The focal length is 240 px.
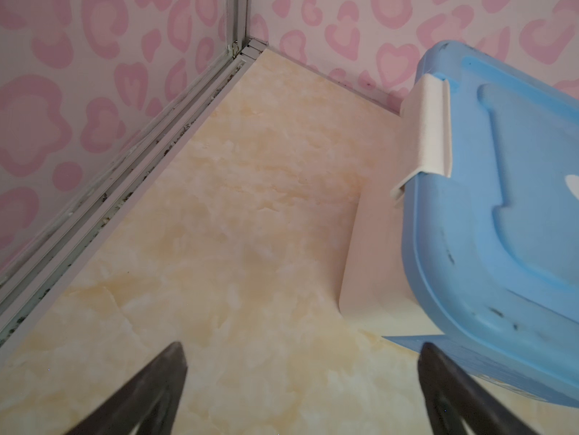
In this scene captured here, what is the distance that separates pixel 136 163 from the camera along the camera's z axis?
0.347m

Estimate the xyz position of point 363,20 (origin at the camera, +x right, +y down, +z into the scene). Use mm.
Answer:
(123, -304, 397)

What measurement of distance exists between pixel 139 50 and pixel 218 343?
33.8 centimetres

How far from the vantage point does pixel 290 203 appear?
0.318 meters

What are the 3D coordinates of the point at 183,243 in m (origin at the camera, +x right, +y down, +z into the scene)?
(-0.114, 0.026, 0.270)

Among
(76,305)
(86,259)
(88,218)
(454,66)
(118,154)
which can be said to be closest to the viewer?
(454,66)

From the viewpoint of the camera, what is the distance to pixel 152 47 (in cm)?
32.7

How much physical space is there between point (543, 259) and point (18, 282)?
427 millimetres

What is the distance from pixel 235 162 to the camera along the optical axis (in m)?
0.328

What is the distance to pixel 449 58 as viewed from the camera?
19.2cm

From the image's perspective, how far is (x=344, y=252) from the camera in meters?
0.303

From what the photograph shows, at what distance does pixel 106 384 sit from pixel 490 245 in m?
0.294

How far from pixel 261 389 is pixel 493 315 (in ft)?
0.661

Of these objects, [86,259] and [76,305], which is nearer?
[76,305]

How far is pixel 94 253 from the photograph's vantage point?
0.821 feet

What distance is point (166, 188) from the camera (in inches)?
11.52

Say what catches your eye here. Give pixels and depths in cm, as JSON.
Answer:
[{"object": "blue lid", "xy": [525, 226], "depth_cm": 13.3}]

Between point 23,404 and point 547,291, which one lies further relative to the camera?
point 23,404
